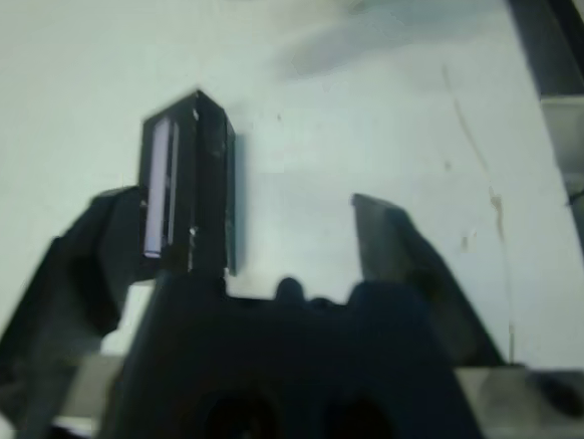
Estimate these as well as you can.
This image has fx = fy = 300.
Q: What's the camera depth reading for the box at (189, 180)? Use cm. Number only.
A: 17.5
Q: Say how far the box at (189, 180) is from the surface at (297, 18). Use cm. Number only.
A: 18.6
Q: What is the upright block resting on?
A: a white surface
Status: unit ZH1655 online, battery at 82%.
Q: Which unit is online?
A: ZH1655
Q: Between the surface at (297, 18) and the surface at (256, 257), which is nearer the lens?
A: surface at (256, 257)
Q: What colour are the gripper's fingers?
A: black
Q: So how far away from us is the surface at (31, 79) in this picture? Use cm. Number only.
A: 26.2
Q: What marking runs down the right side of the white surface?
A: a thin crack-like line
